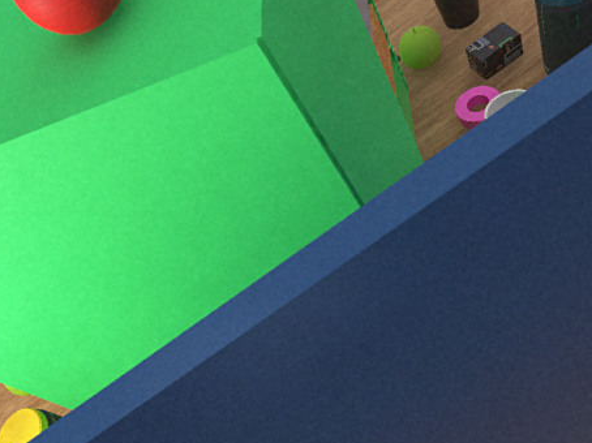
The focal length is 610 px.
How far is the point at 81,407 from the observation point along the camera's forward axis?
28.0 centimetres

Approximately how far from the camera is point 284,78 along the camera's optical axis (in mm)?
348

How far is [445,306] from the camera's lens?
324mm

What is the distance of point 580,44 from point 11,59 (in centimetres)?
69.0

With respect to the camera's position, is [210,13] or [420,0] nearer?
[210,13]

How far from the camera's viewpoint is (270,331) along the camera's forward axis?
0.888 feet

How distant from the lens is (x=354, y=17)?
1.998ft

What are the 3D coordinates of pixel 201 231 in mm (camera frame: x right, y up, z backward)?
(-72, -8, -466)

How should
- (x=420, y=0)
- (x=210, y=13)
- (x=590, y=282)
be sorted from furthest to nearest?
(x=420, y=0)
(x=590, y=282)
(x=210, y=13)

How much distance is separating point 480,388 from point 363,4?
20.08 inches

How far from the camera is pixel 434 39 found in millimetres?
952

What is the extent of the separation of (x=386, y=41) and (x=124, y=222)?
56.3 centimetres

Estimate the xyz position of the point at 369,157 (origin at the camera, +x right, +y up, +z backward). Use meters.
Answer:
(0.061, 0.054, -0.509)

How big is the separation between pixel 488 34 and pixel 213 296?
619 mm

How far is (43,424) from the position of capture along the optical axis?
0.791 metres

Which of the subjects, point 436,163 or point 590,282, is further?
point 590,282

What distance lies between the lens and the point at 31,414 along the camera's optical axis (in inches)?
31.51
